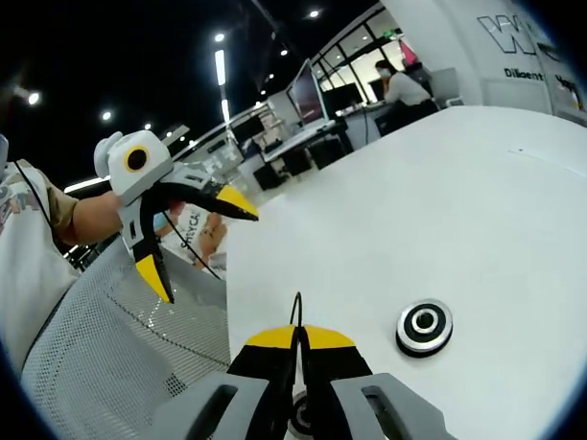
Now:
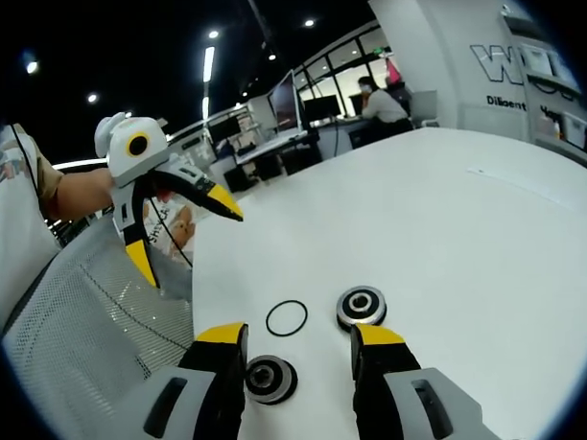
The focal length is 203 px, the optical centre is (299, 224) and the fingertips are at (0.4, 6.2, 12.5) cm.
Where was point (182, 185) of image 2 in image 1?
[190, 192]
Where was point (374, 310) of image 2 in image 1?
[441, 330]
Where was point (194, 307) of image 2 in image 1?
[228, 322]
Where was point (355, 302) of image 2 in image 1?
[419, 321]
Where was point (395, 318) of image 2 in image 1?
[458, 334]
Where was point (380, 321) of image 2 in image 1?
[445, 342]
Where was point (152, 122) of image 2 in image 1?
[149, 134]
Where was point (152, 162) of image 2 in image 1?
[156, 174]
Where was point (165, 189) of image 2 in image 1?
[175, 199]
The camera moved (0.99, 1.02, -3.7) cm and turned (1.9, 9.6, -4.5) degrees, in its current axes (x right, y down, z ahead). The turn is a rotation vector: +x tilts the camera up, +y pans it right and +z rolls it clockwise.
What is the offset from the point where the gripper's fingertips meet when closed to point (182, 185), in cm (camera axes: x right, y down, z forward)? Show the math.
In image 1: (190, 192)
Lens distortion: too large to triangulate
Estimated depth ≈ 19.9 cm
Right of the camera ≈ -13.2 cm
Down from the camera ≈ -4.5 cm
Offset = (right, down, depth) − fingertips = (-13.2, -4.5, 19.9) − (0.4, 6.2, 12.5) = (-13.6, -10.7, 7.4) cm
If I closed now, would that point be between the fingertips? no
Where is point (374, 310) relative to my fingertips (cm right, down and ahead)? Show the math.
In image 1: (441, 330)
Lens distortion: too large to triangulate
Estimated depth ≈ 14.4 cm
Right of the camera ≈ 5.9 cm
Down from the camera ≈ 6.8 cm
Offset = (right, down, depth) − fingertips = (5.9, 6.8, 14.4) − (0.4, 6.2, 12.5) = (5.5, 0.6, 1.9) cm
If I closed now, would that point be between the fingertips? no
